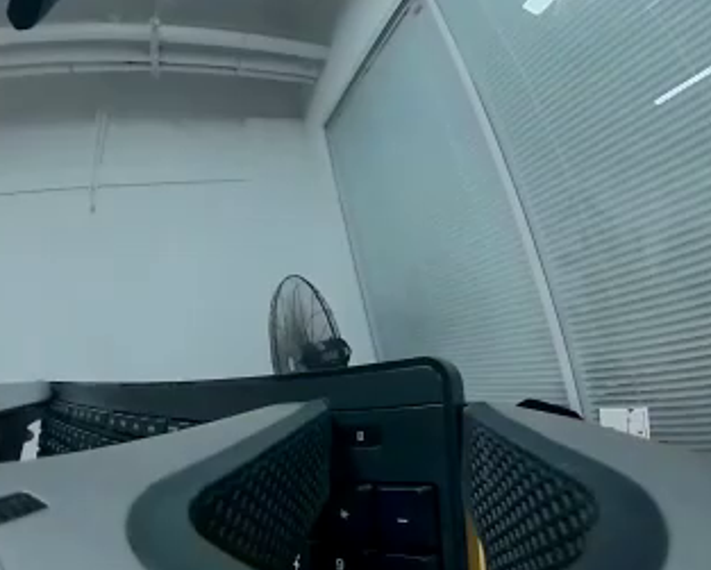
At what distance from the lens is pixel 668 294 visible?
22.30 inches

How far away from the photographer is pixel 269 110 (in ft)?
7.170

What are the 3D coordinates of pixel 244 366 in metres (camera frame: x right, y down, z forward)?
(-0.562, 0.418, 1.740)

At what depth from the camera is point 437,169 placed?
3.845ft

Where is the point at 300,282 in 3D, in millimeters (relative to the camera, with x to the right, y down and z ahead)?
(-252, -8, 1600)

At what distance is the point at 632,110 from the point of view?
0.546 meters

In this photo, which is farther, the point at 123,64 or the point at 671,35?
the point at 123,64

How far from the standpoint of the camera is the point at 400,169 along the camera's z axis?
136.9 centimetres

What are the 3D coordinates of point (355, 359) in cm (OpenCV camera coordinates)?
(-0.3, 38.8, 179.1)

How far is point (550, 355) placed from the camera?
875 mm

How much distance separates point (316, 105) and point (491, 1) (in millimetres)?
1457

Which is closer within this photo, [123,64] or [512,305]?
[512,305]

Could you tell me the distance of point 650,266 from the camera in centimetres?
59.3

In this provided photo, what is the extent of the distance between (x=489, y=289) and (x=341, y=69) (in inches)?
57.82

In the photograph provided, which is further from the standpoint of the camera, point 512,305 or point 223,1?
point 223,1

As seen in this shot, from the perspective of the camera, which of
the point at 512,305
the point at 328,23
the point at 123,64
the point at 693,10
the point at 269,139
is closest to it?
the point at 693,10

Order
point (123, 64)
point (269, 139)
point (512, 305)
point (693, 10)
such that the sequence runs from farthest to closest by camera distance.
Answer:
1. point (269, 139)
2. point (123, 64)
3. point (512, 305)
4. point (693, 10)

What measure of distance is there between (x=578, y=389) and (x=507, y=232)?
486 millimetres

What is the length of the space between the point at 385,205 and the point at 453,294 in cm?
55.0

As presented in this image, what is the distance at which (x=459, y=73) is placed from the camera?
0.962 meters

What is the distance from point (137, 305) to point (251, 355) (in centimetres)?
61.8

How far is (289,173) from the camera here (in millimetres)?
2095

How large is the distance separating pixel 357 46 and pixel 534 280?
145.6cm
